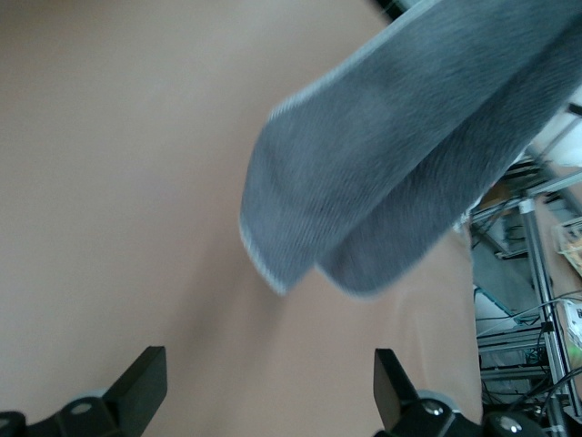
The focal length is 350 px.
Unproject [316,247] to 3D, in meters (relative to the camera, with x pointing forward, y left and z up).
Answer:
(0.268, -0.017, -0.019)

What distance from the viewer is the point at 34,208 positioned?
1.330ft

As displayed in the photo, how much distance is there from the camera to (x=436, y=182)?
0.258 m

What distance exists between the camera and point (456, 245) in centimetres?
103.3

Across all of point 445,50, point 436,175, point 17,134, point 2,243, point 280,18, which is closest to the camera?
point 445,50

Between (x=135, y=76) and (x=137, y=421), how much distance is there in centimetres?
57.3

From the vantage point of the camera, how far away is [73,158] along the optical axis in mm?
455

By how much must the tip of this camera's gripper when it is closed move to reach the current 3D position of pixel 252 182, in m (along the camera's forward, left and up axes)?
(0.104, 0.021, 0.093)

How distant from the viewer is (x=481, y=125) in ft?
0.771

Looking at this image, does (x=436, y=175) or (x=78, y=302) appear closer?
(x=436, y=175)

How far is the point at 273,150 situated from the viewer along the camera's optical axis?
0.821 ft

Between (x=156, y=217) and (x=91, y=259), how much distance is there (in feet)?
0.341

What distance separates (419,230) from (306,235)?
88 mm

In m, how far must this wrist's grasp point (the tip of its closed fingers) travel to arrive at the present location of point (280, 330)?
0.396

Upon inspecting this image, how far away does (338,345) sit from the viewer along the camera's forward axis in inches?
23.82

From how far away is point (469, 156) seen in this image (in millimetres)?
245

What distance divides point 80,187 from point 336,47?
34.62 inches

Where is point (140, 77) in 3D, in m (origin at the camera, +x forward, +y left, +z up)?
(0.571, 0.250, 0.236)

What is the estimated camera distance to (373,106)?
223mm

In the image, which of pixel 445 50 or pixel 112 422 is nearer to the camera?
pixel 112 422

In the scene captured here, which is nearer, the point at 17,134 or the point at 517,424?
the point at 517,424

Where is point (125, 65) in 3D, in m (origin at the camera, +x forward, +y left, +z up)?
(0.562, 0.271, 0.253)

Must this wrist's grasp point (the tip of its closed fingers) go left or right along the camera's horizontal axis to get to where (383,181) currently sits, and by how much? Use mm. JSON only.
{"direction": "right", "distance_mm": 71}

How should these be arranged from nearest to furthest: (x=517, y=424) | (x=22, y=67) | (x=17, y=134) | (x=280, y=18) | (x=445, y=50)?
1. (x=517, y=424)
2. (x=445, y=50)
3. (x=17, y=134)
4. (x=22, y=67)
5. (x=280, y=18)

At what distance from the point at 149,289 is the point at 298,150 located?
0.310m

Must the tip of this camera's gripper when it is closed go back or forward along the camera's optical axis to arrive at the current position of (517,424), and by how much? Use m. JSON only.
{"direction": "back", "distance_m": 0.071}

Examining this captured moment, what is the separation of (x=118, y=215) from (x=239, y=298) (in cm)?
20.3
